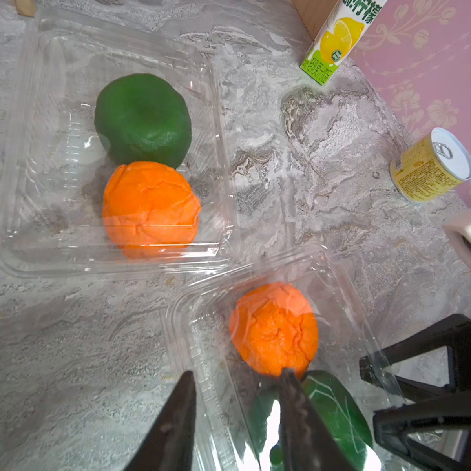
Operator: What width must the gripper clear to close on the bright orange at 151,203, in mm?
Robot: ~61 mm
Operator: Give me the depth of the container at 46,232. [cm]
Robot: ~18.9 cm
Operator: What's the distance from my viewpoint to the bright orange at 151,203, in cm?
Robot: ~16.3 cm
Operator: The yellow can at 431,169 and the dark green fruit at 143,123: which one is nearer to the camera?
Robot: The dark green fruit
